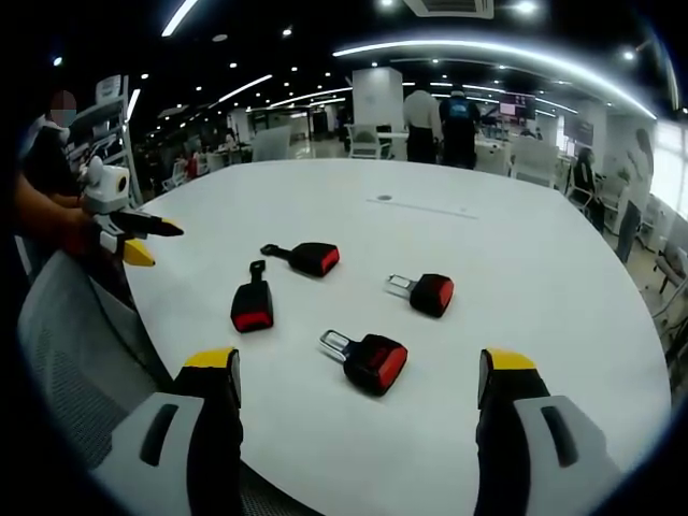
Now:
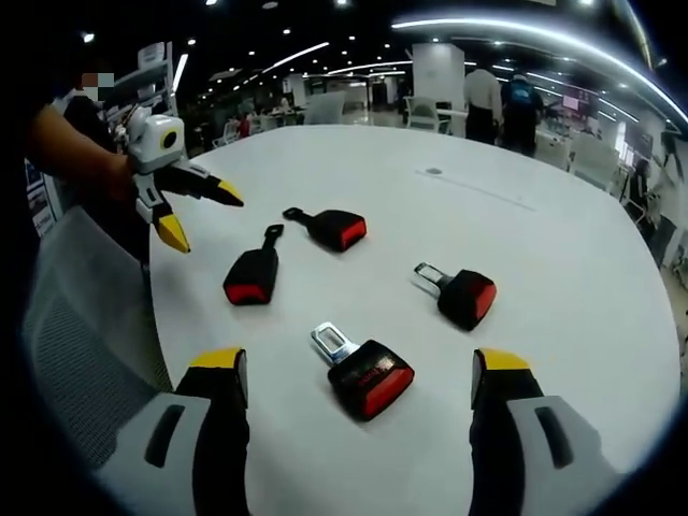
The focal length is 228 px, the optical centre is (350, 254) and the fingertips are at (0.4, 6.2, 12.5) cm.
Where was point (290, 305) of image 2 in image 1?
[291, 325]
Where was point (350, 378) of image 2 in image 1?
[362, 364]
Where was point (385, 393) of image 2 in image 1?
[391, 370]
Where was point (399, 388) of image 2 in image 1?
[400, 364]
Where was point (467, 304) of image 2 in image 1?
[433, 299]
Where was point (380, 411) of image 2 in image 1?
[390, 385]
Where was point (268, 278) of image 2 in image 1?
[267, 306]
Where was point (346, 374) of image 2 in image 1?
[357, 362]
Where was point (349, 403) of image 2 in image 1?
[365, 384]
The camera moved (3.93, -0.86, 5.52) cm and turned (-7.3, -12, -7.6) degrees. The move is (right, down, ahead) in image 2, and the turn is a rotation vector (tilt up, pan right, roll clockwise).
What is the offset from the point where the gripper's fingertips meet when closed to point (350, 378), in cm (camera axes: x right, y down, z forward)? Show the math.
Same point in image 1: (362, 364)
Lens distortion: large, but it mostly cancels out here
Corrected for the turn = (362, 364) rotated by (7.3, 12, 7.6) degrees = (396, 336)
Disparity in x = 396 - 350 = 46 px
Pixels from centre = 396 - 350 = 46 px
Depth = (focal length * move right - pixels from centre * move ahead) / disparity = (228 * 3.93 - 46 * 5.52) / 46 = (896.04 - 253.92) / 46 = 642.12 / 46 = 14.0 cm
Right of the camera ~ 0.0 cm
Down from the camera ~ 8.6 cm
From the fingertips = (right, down, depth) - fingertips = (0.0, 8.6, 14.0) - (0.4, 6.2, 12.5) = (-0.4, 2.4, 1.5) cm
Is that point where the fingertips would close? no
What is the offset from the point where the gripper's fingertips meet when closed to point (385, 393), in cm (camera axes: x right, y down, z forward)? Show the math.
Same point in image 1: (391, 370)
Lens distortion: too large to triangulate
Depth by eye ~ 13.1 cm
Right of the camera ~ 2.3 cm
Down from the camera ~ 9.4 cm
From the fingertips = (right, down, depth) - fingertips = (2.3, 9.4, 13.1) - (0.4, 6.2, 12.5) = (1.9, 3.2, 0.6) cm
Is that point where the fingertips would close? no
